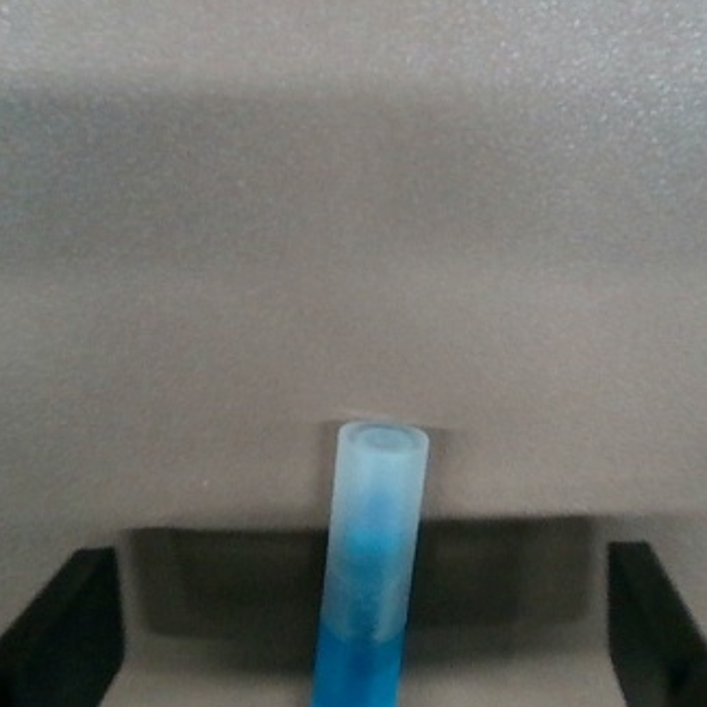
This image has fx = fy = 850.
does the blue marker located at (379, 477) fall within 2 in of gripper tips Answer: Yep.
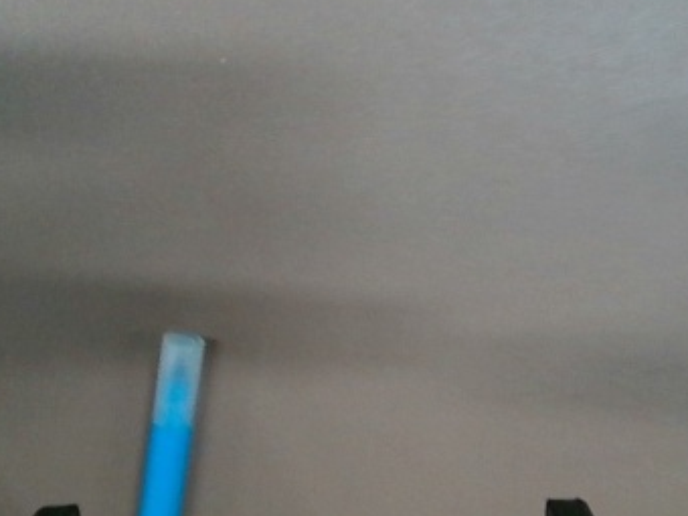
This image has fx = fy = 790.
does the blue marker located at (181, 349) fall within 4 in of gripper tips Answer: Nope.
